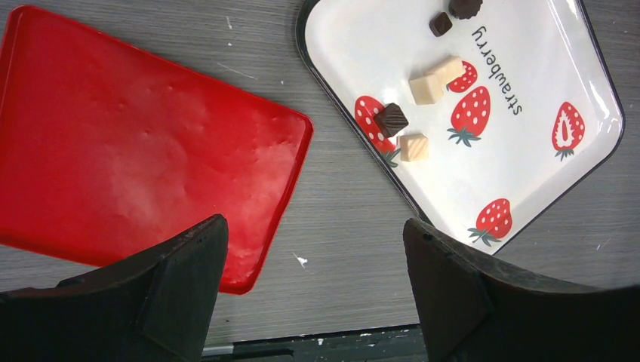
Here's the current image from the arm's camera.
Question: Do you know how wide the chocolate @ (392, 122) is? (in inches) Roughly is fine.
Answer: 1 inch.

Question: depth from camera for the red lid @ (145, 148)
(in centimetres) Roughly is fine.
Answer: 30 centimetres.

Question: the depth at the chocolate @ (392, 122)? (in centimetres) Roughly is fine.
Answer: 32 centimetres.

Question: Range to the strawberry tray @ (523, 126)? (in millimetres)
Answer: 373 millimetres.

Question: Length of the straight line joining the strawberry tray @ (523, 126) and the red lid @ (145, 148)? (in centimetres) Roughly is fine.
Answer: 40 centimetres.

